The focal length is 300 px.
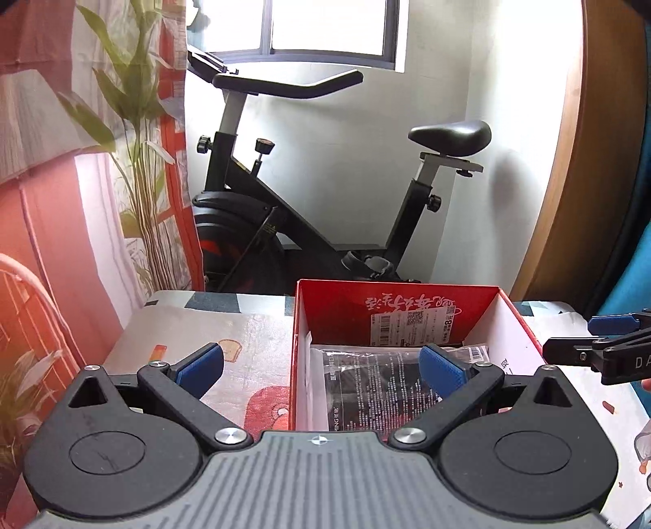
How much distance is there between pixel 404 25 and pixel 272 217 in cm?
86.6

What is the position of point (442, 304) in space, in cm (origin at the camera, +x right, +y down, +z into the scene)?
(17.4, 4.3, 40.9)

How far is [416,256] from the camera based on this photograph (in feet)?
4.218

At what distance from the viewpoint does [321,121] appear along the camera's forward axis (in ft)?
3.211

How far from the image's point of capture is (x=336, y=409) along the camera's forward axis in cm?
31.6

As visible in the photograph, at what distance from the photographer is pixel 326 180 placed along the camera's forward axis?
3.585 feet

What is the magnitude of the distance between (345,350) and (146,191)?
45.9 centimetres

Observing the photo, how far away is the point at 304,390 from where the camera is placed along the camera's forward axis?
0.298 m

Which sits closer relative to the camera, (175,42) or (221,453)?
(221,453)

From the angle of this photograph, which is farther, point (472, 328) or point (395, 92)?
point (395, 92)

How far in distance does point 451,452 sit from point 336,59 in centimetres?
123.7

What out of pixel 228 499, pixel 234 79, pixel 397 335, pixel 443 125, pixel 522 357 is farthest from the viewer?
pixel 443 125

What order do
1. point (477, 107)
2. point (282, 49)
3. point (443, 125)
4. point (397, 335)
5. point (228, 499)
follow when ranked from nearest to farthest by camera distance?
point (228, 499), point (397, 335), point (443, 125), point (477, 107), point (282, 49)

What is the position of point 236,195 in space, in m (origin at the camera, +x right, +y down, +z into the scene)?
(-0.238, -0.223, 0.825)

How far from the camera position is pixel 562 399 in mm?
62

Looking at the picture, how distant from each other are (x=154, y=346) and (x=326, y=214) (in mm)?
862

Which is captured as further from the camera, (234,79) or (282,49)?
(282,49)

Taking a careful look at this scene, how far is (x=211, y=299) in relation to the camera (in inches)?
21.55

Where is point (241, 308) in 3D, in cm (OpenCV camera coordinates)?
(-14.1, 6.2, 53.1)

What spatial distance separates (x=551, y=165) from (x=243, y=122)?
3.215 feet

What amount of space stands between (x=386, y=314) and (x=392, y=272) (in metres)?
0.362

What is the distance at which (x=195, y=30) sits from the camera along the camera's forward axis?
34.37 inches

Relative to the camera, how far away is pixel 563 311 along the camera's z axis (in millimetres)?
561
